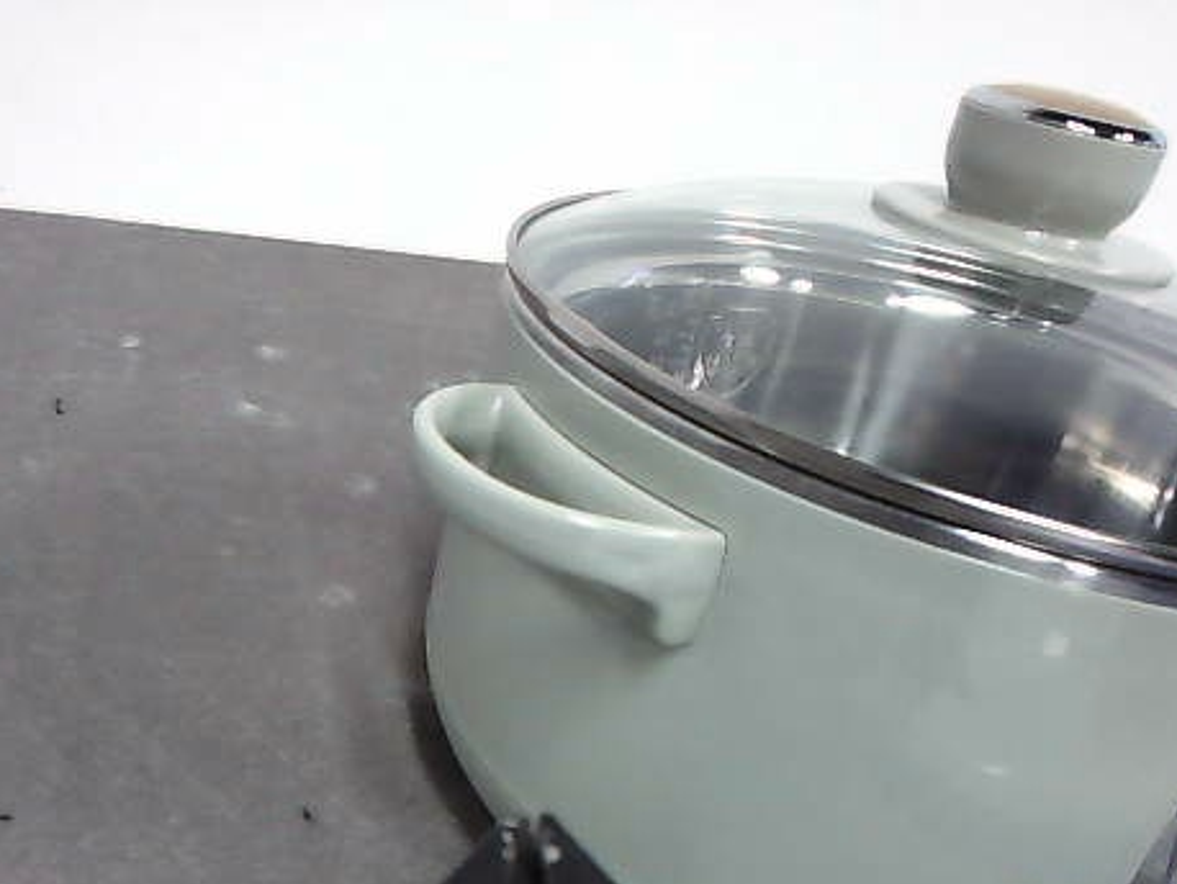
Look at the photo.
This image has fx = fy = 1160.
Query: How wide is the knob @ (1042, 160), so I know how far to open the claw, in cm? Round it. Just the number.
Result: 4
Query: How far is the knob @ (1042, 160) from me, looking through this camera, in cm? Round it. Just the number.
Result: 26
